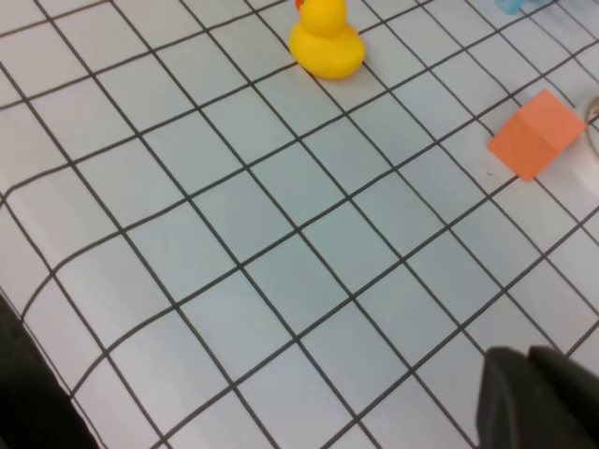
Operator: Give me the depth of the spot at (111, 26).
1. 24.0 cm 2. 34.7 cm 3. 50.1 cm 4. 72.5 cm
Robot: 2.
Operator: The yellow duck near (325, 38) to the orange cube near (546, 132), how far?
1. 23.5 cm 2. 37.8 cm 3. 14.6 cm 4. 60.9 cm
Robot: 3.
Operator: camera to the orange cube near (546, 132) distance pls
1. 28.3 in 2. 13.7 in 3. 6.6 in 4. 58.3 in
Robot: 2.
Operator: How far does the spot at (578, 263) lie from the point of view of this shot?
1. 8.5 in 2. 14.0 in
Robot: 2.
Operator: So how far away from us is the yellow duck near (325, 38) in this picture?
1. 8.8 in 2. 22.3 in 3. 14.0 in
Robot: 3.
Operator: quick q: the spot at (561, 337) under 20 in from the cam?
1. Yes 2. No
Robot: 1.
